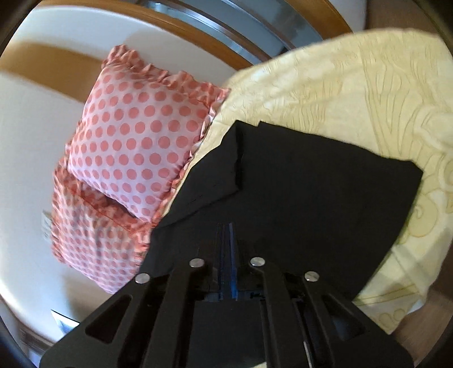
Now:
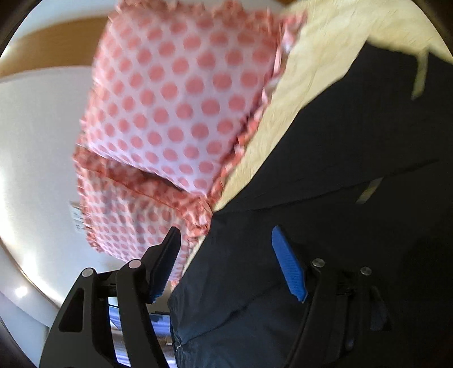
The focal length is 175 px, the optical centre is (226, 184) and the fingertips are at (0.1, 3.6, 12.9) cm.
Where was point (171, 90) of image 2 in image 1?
[132, 142]
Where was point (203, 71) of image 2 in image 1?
[154, 133]
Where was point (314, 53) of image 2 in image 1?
[220, 125]
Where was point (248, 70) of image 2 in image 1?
[182, 135]
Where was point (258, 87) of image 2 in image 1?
[187, 147]
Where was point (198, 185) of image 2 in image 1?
[144, 213]
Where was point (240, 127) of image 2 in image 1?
[175, 174]
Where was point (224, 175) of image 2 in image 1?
[162, 207]
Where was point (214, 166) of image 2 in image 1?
[156, 200]
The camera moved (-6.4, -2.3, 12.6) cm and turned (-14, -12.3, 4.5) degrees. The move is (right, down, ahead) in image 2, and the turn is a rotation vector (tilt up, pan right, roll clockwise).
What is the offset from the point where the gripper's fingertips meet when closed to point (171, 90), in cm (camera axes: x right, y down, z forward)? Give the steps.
In image 1: (132, 142)
Lens distortion: too large to triangulate
Depth ≈ 22.7 cm
Right of the camera ≈ -8.3 cm
Down from the camera ≈ -14.2 cm
From the fingertips = (right, down, depth) - fingertips = (-8.3, -14.2, 22.7) - (0.1, 3.6, 12.9) = (-8.4, -17.8, 9.8) cm
Would closing now pinch that exact spot? no
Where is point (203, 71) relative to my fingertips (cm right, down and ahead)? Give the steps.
In image 1: (154, 133)
Lens distortion: too large to triangulate
Depth ≈ 21.3 cm
Right of the camera ≈ -3.2 cm
Down from the camera ≈ -16.4 cm
From the fingertips = (right, down, depth) - fingertips = (-3.2, -16.4, 21.3) - (0.1, 3.6, 12.9) = (-3.3, -20.0, 8.4) cm
Would closing now pinch that exact spot? no
